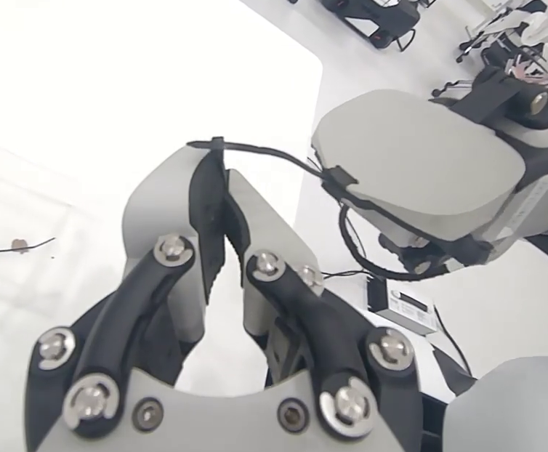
Comparing how far the spot at pixel (392, 140) and the spot at pixel (202, 105) are from the camera, the farther is the spot at pixel (202, 105).
Comparing how far the spot at pixel (176, 201) and the spot at pixel (133, 99) are from the camera, the nearer is the spot at pixel (176, 201).
The range from the camera to the spot at pixel (499, 424) is 0.38 m.
Looking through the camera, the spot at pixel (321, 103) is about 1.88 m away.
The distance from the camera to the spot at pixel (390, 81) is 2.44 m.
Measured in 3D, the distance from the spot at pixel (499, 424) to the spot at pixel (176, 201) is 0.43 m.
The straight-line distance between the spot at pixel (202, 105) and the spot at pixel (133, 99) is 0.10 m.
